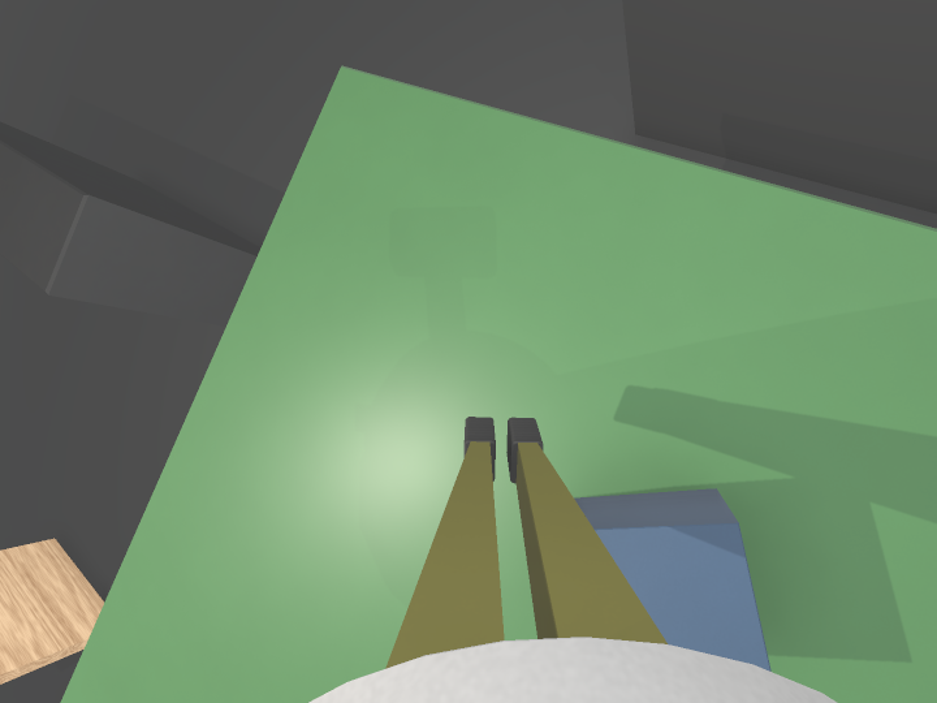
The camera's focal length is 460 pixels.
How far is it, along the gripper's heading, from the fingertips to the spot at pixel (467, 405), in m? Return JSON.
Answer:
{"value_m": 0.070}
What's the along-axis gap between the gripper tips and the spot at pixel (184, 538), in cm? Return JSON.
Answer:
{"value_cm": 10.4}
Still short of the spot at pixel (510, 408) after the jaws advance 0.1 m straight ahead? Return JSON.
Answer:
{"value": false}
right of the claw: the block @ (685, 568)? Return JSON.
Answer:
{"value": true}
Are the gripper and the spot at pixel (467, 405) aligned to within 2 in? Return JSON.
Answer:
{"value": true}
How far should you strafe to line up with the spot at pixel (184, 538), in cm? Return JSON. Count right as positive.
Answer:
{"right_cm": -19.9}
